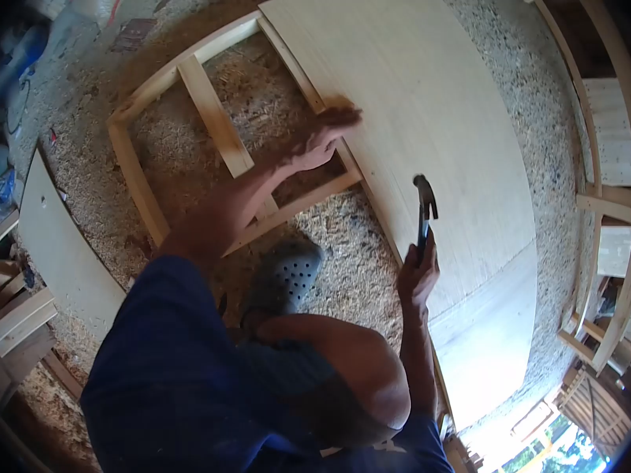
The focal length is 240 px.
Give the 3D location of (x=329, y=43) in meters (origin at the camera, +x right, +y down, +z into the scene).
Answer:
(0.031, -0.402, 0.386)

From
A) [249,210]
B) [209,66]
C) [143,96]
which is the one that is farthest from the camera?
[209,66]

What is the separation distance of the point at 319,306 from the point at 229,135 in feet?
1.527

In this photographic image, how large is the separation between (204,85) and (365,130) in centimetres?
36.0

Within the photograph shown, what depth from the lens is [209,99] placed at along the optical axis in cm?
41.5

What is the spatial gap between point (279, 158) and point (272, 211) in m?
0.125

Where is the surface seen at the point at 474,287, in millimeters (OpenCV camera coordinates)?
(451, 147, 568)

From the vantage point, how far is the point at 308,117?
1.650ft

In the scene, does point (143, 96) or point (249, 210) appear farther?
point (143, 96)

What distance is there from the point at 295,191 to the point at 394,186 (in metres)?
0.223

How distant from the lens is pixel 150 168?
510 millimetres

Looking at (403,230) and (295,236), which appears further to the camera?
(295,236)

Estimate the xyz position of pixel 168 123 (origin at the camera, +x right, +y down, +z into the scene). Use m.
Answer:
(-0.375, -0.286, 0.484)

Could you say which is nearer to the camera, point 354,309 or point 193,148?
point 193,148

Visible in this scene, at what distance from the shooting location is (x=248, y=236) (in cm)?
49.5

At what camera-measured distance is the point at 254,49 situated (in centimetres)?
46.1

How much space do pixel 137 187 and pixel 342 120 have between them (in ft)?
1.587

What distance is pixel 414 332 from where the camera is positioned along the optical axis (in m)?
0.426

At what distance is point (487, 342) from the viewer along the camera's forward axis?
64.5cm

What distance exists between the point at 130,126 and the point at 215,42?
0.326 m

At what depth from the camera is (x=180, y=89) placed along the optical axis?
48.4 centimetres

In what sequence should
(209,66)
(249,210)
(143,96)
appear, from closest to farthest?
(249,210) → (143,96) → (209,66)

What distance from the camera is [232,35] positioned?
39.6 centimetres
